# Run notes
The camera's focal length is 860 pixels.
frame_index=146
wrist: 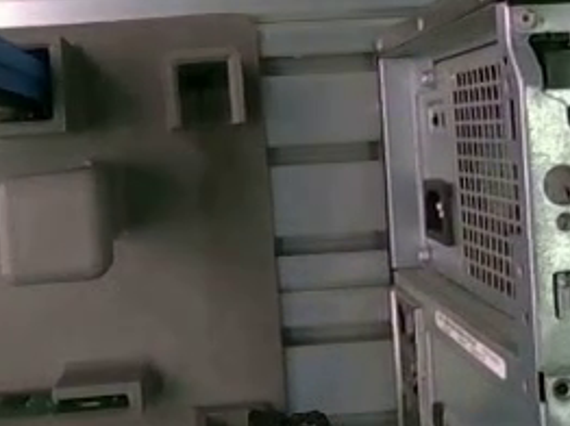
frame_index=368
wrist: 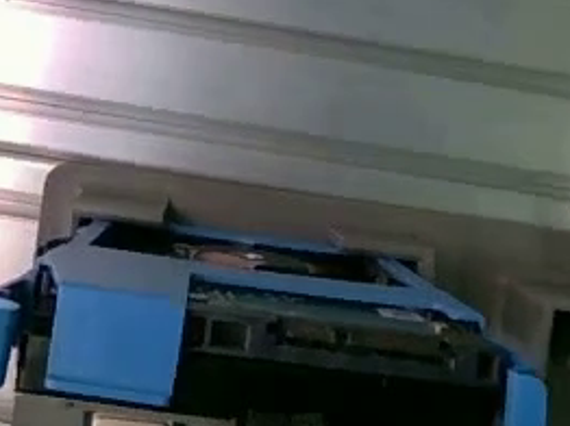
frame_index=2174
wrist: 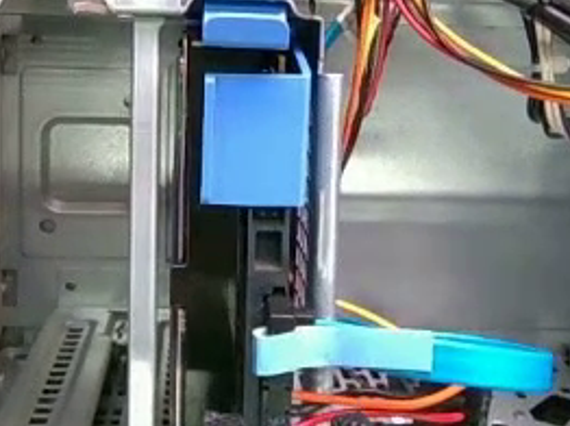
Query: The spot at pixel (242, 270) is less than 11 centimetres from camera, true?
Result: No
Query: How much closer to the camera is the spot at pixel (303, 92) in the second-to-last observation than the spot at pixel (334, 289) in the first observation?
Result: 5.6 centimetres
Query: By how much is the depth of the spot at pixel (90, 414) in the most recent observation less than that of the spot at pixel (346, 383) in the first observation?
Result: 14.1 centimetres
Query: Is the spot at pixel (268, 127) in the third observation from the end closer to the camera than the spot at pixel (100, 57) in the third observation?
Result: No
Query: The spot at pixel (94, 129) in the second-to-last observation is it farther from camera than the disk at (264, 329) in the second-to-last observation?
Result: Yes
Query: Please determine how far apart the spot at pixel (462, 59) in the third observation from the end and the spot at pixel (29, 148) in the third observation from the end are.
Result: 18.3 centimetres
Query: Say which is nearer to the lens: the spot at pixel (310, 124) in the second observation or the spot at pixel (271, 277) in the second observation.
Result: The spot at pixel (271, 277) in the second observation
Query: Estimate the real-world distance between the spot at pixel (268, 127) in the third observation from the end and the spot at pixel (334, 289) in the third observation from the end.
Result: 7.7 centimetres
